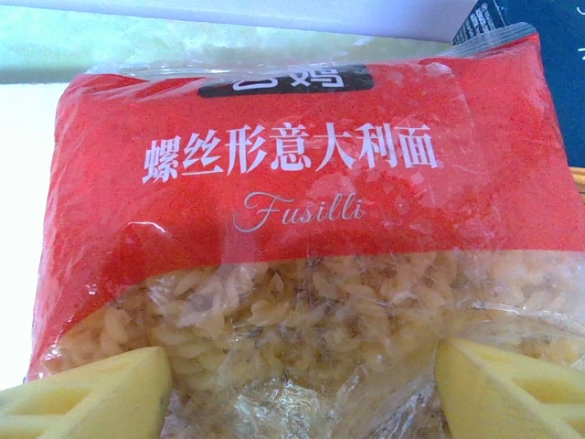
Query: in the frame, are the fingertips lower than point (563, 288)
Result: yes
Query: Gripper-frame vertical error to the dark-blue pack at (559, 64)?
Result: up by 7.0 cm
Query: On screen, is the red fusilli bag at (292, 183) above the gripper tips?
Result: yes
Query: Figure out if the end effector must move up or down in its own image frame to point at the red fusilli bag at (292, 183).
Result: up
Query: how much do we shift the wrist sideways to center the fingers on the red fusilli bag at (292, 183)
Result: left by 0.2 cm
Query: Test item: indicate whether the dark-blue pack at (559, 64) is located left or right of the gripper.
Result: right
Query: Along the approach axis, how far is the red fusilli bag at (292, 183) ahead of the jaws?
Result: 1.5 cm
